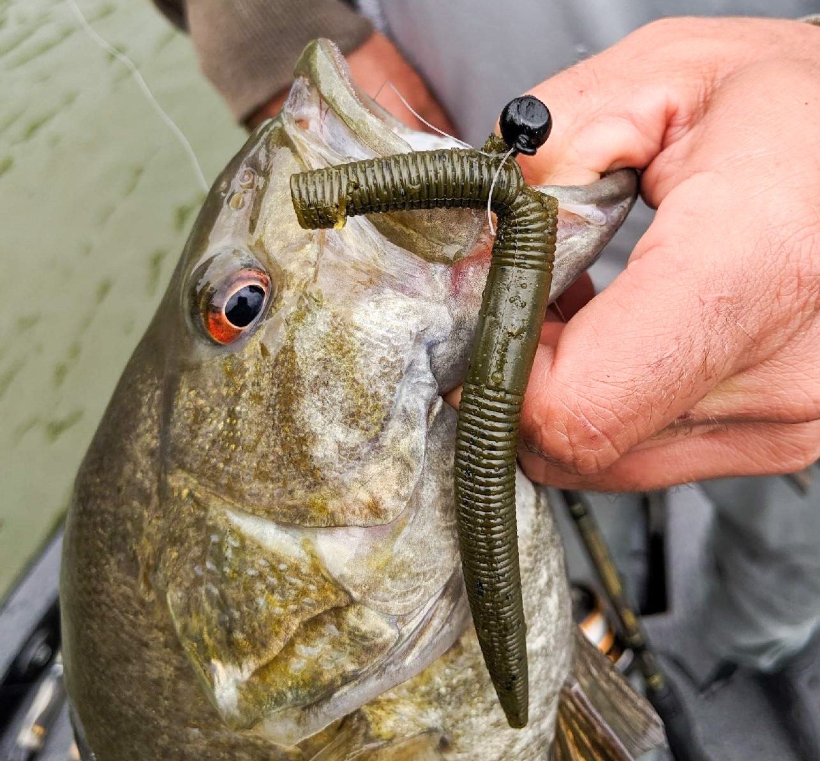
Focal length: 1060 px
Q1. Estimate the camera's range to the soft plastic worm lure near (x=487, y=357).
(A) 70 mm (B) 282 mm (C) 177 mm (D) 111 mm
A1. C

